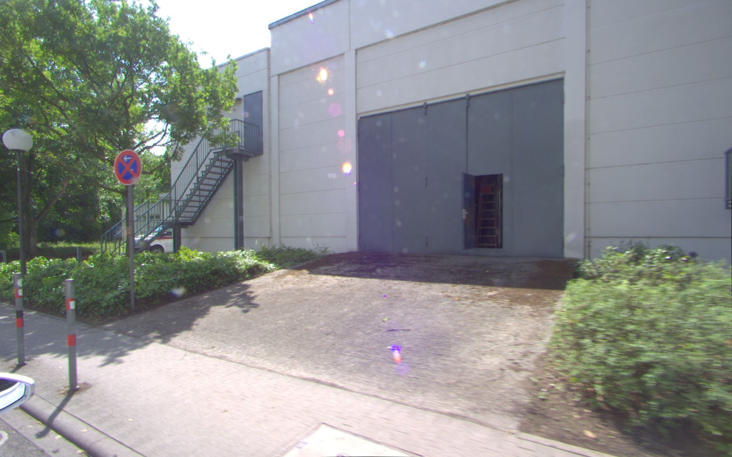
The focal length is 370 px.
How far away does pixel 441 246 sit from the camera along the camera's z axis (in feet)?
34.5

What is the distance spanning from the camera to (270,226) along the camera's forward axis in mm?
13887

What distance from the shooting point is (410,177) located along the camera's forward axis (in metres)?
11.0

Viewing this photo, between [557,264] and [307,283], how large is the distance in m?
5.25

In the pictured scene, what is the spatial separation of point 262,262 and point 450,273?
4.61 m

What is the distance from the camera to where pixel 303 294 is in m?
6.91

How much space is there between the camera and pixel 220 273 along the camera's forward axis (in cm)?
819

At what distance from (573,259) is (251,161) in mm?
11269

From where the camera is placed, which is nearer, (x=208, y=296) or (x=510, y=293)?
(x=510, y=293)

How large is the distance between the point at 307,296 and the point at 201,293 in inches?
96.1

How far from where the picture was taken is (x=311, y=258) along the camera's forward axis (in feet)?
34.6

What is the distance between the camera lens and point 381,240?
1151 centimetres

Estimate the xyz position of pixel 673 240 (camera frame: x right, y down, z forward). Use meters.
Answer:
(6.38, 0.10, 7.77)

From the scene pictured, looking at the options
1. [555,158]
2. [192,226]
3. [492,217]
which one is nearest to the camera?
[555,158]

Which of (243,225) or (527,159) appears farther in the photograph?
(243,225)

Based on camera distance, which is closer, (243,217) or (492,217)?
(492,217)

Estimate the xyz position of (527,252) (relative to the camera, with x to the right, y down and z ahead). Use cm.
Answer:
(401, 41, 930)

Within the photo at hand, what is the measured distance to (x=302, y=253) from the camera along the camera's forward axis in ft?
35.8

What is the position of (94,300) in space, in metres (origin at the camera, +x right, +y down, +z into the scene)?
(-4.82, 1.11, 6.63)

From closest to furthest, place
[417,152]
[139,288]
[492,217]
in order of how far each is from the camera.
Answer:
[139,288], [417,152], [492,217]

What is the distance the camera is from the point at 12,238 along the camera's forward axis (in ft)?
77.7

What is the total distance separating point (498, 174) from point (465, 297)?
15.6 ft

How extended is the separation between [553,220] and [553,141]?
183 cm
